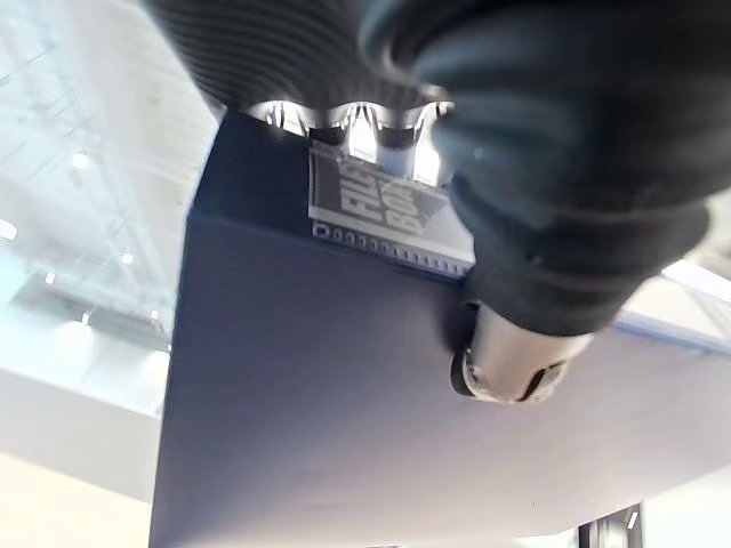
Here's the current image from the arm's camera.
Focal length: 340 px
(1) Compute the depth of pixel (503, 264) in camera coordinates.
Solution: 0.065 metres
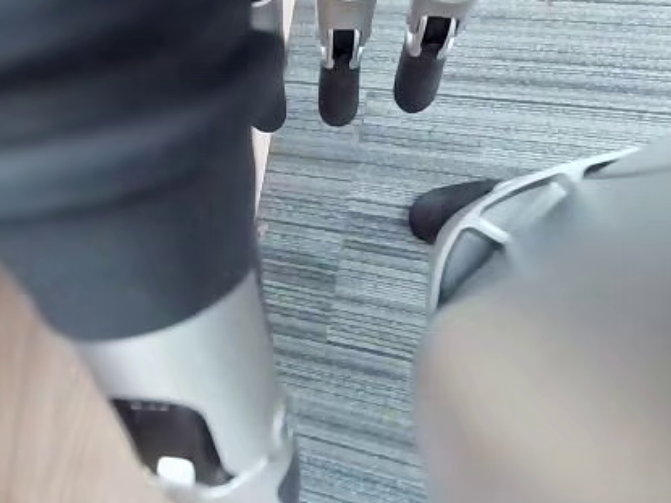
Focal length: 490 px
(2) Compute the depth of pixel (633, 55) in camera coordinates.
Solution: 0.566 metres
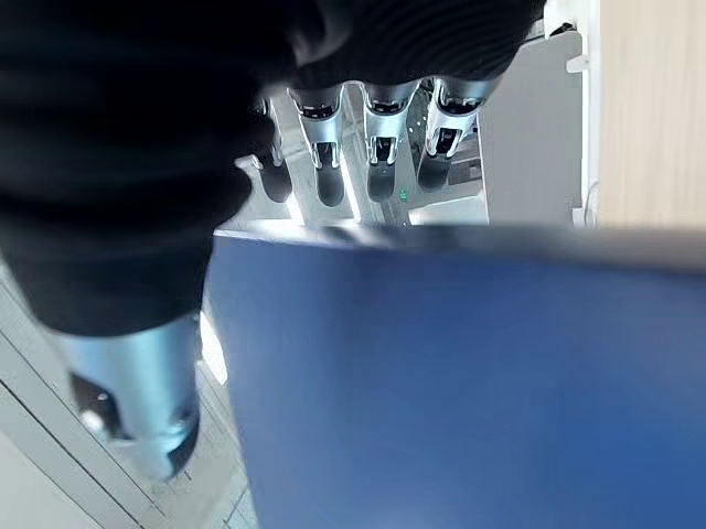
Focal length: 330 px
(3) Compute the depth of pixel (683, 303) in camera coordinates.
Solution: 0.079 metres
